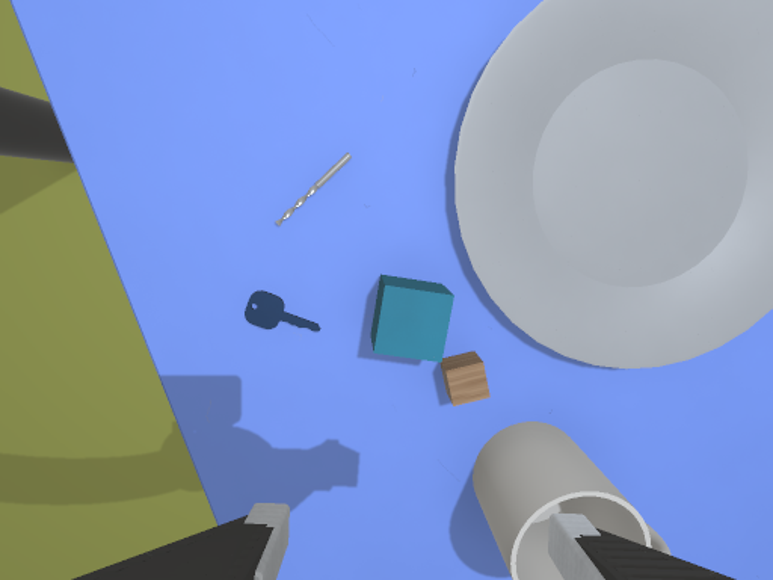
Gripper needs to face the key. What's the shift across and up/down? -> Left: 0.079 metres, up: 0.030 metres.
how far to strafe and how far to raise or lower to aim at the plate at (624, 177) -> Right: 0.154 metres, up: 0.120 metres.
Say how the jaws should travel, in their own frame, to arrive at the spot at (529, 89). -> Right: 0.085 metres, up: 0.170 metres, forward: 0.222 metres.
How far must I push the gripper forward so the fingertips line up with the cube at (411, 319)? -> ~0.208 metres.
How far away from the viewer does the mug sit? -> ~0.315 metres.
